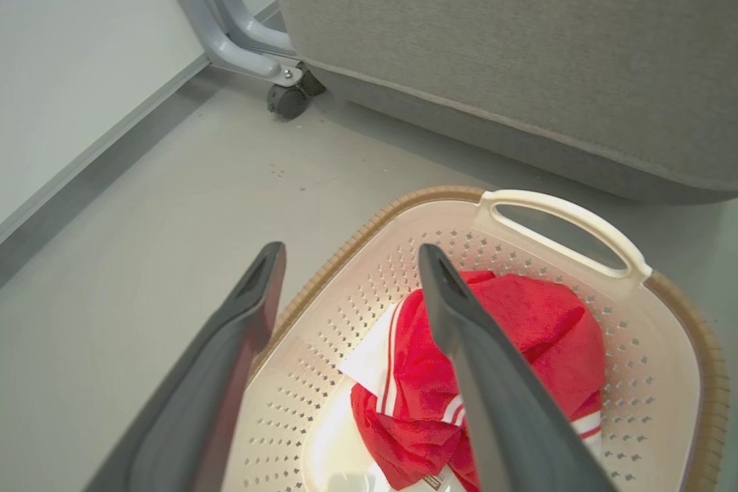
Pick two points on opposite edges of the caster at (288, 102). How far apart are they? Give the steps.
True size: about 7.0 cm
Edges: (267, 102), (308, 102)
Size in the image = 308 - 267 = 41 px
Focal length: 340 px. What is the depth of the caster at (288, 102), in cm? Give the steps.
Depth = focal length * true size / size in the image = 340 * 7.0 / 41 = 58.0 cm
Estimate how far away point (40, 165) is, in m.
0.457
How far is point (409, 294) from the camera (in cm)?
33.2
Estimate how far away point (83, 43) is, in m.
0.437
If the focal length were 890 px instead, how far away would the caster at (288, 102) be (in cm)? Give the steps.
Depth = focal length * true size / size in the image = 890 * 7.0 / 41 = 152.0 cm
